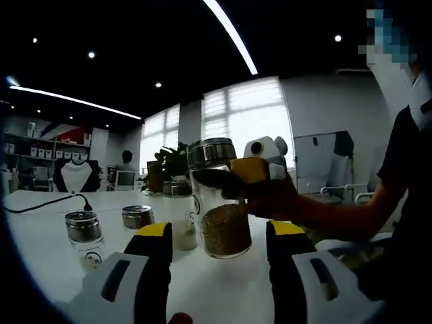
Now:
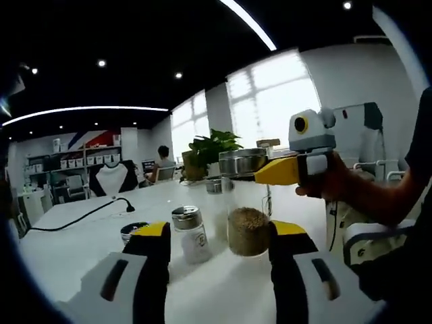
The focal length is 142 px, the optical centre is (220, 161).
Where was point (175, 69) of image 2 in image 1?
[156, 79]
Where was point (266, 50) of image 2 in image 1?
[247, 74]
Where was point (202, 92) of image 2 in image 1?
[177, 106]
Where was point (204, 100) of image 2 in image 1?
[177, 114]
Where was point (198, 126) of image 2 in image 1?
[168, 139]
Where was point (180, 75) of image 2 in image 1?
[159, 85]
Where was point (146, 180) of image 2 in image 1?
[109, 186]
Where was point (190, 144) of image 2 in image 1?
[156, 154]
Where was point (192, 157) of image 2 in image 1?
[157, 167]
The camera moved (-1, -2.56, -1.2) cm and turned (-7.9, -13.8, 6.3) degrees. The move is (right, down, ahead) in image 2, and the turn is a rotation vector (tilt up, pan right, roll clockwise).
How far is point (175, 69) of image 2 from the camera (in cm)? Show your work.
Match in image 1: (156, 79)
Lens distortion: too large to triangulate
Depth by eye ≈ 254.6 cm
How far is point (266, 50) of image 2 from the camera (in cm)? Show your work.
Match in image 1: (247, 74)
Lens distortion: too large to triangulate
Depth by eye ≈ 204.3 cm
